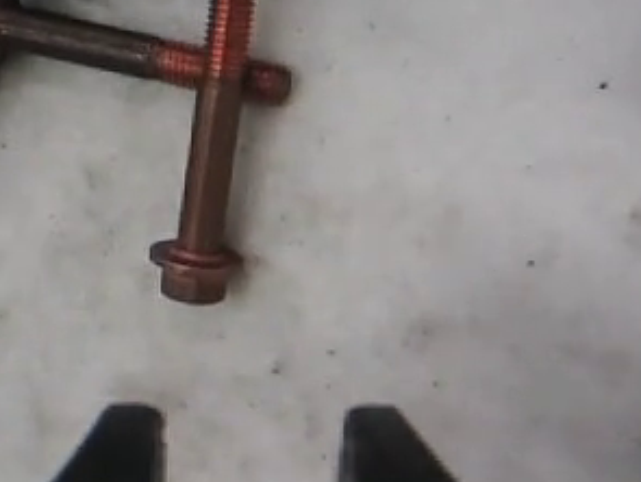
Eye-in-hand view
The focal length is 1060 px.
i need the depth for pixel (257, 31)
8.9 inches.
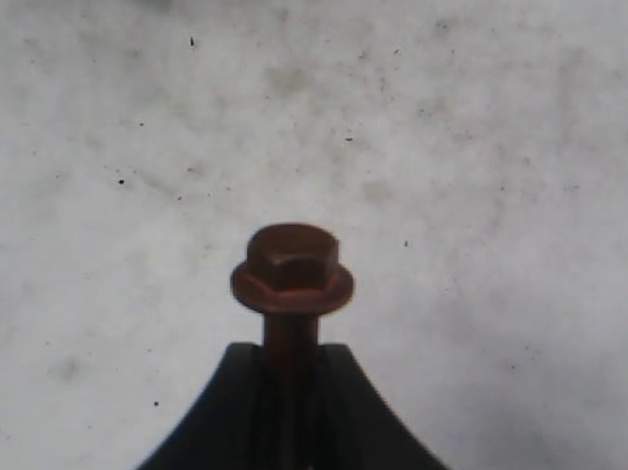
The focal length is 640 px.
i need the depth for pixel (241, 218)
9.4 inches.
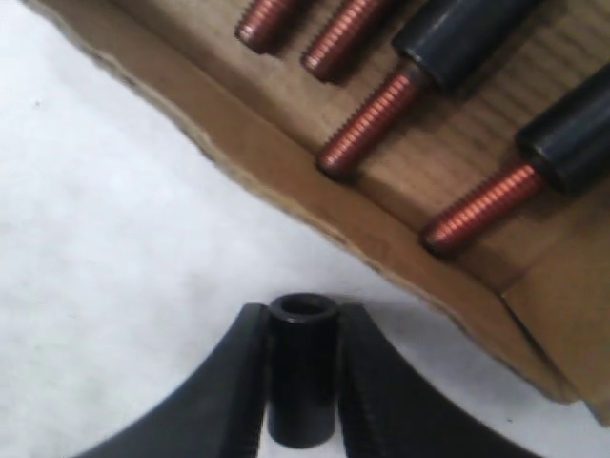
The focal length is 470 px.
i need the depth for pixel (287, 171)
3.9 inches.
